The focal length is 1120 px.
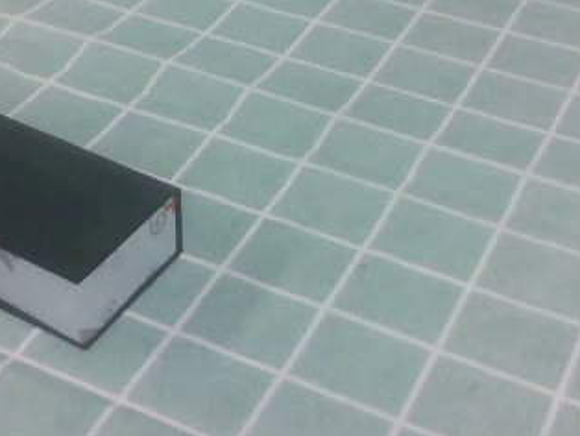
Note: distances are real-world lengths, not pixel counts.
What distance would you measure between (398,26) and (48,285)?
0.282 m

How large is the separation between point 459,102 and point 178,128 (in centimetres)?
14.5

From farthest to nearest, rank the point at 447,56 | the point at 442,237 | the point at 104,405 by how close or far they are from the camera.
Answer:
the point at 447,56, the point at 442,237, the point at 104,405

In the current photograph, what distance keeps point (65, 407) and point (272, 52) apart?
0.252 m

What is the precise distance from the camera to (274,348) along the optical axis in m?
0.454

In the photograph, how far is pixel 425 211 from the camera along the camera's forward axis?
1.695 ft

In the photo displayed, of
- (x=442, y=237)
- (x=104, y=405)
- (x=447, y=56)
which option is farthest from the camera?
(x=447, y=56)

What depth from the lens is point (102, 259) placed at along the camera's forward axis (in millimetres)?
433

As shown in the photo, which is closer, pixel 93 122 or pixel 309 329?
pixel 309 329

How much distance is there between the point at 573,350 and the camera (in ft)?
1.502

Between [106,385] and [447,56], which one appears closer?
[106,385]

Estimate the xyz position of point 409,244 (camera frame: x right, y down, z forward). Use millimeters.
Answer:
(53, 12, 500)

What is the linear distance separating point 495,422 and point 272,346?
92 millimetres

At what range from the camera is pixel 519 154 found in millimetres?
548

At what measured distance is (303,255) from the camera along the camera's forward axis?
49.4cm

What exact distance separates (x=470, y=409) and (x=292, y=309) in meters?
0.084

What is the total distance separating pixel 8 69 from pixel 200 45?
4.06 inches

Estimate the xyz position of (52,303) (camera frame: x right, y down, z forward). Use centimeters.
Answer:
(-9.4, 3.4, 44.1)

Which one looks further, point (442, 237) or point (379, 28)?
point (379, 28)

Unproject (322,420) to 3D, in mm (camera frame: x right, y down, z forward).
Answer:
(12, 77, 429)

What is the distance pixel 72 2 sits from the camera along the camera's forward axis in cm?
63.7

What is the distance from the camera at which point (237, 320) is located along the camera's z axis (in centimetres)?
46.5

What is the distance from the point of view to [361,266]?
489 millimetres
